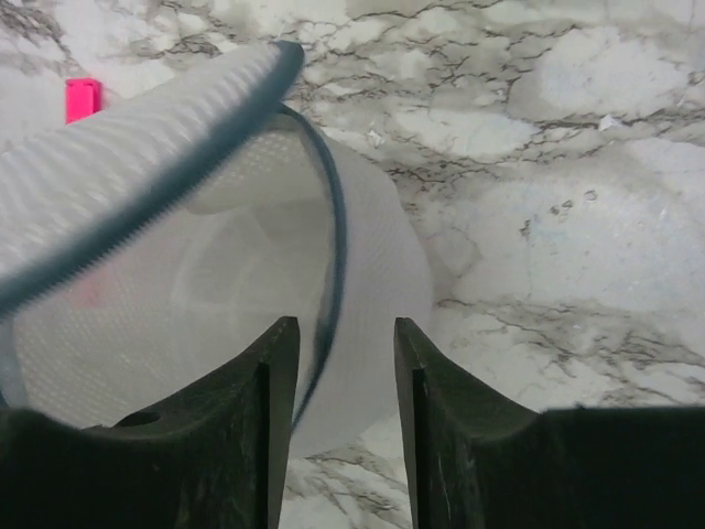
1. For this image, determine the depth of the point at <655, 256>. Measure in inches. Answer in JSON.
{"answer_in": 9.2}
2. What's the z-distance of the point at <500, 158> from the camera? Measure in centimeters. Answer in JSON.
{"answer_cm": 25.5}
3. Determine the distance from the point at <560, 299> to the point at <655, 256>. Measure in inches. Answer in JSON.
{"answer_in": 2.0}
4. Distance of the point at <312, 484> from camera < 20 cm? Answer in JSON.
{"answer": false}
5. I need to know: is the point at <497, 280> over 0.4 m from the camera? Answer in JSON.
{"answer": false}
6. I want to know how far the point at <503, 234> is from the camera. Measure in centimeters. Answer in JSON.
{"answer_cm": 25.7}
